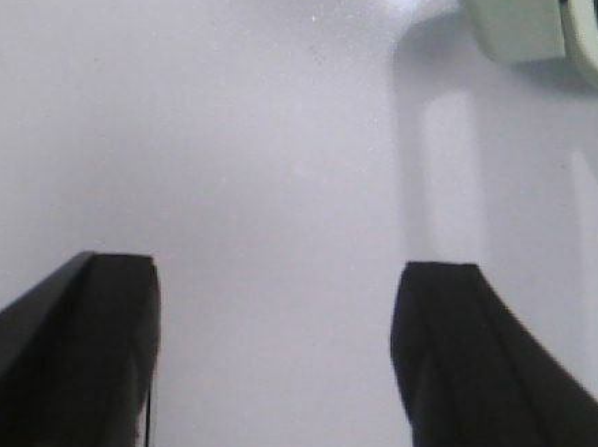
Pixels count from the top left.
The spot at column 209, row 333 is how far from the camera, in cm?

38.3 centimetres.

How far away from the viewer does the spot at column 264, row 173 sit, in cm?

39.0 centimetres.

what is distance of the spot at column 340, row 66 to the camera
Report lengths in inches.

15.3 inches.

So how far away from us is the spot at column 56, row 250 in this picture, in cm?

41.5 centimetres.

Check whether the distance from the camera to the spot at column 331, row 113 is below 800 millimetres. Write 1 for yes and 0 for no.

1

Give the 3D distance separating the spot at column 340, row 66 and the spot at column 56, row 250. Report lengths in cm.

20.7 centimetres.

